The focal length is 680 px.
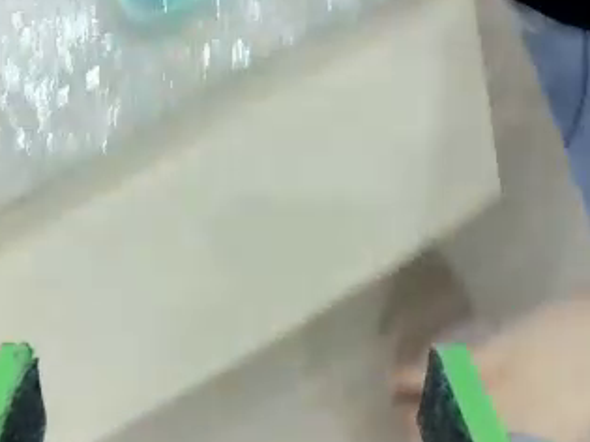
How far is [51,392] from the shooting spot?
0.305m

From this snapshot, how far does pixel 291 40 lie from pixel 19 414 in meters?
0.286

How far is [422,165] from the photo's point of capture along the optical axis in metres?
0.331

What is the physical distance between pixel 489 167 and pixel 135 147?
0.185 meters

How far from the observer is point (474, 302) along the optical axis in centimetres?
44.0

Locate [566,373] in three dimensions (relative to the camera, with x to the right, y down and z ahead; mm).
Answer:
(141, 79, 326)

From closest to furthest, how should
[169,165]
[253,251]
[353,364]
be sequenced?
[169,165], [253,251], [353,364]

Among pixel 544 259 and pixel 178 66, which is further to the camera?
pixel 544 259

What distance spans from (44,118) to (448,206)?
217 mm

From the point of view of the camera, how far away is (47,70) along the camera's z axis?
32.5 centimetres

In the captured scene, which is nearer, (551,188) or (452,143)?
(452,143)

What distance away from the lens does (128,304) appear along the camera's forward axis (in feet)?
0.974

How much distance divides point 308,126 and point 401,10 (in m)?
0.074

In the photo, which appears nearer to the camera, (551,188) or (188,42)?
(188,42)

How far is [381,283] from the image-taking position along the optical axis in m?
0.417

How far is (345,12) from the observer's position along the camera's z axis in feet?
1.199

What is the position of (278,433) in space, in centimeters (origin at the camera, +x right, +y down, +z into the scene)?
(-0.9, 13.6, 41.9)

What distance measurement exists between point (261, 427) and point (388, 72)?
0.239 m

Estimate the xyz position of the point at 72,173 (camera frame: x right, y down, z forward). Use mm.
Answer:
(-112, -24, 327)

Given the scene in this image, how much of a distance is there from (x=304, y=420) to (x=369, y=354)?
0.059 m

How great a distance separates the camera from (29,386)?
0.124m

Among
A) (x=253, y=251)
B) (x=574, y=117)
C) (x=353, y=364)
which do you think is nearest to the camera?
(x=253, y=251)

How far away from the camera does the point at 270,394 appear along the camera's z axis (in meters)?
0.411
